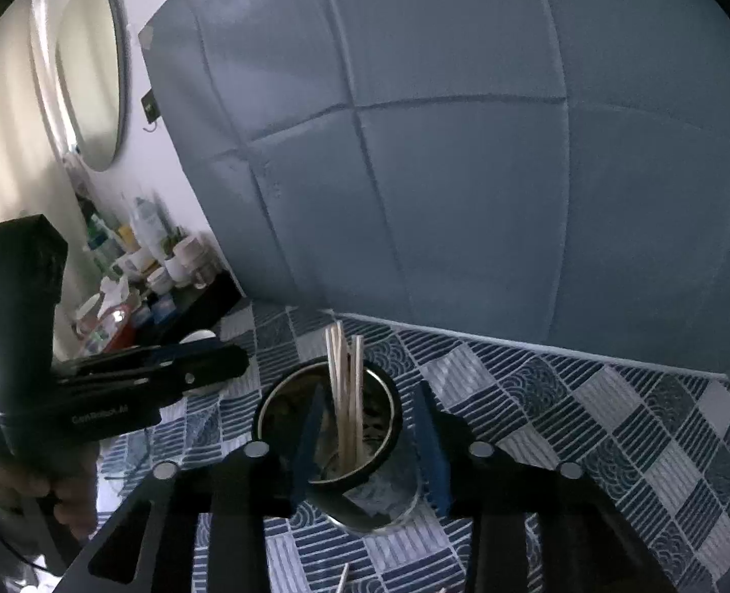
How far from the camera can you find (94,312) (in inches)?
21.66

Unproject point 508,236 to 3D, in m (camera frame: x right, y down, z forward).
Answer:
(0.150, -0.064, 0.300)

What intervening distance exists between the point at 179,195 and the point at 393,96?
0.490 metres

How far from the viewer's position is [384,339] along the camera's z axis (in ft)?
1.521

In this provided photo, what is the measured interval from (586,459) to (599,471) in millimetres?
23

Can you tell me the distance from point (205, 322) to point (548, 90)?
0.662 meters

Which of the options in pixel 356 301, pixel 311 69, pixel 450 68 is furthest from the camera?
pixel 356 301

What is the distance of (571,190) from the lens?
232mm

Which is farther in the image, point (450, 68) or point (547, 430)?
point (547, 430)

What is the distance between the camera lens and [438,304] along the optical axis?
41.4 cm

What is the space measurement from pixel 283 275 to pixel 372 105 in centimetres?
33.8

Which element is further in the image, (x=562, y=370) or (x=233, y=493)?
(x=562, y=370)

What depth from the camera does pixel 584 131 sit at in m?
0.192

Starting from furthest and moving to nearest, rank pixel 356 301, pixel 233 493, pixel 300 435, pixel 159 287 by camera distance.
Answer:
pixel 159 287
pixel 356 301
pixel 300 435
pixel 233 493

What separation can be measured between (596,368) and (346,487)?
35.6cm

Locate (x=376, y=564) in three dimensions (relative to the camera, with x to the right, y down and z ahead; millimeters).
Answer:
(12, 259, 219)

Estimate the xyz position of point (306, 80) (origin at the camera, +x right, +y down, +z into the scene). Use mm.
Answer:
(-63, -240, 280)

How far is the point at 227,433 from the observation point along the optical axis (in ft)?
1.249

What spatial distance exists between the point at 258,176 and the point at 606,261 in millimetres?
454

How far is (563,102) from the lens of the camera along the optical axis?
0.187m

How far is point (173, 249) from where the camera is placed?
1.814ft

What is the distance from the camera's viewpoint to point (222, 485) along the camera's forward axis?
0.063 meters

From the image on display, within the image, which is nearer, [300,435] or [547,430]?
[300,435]
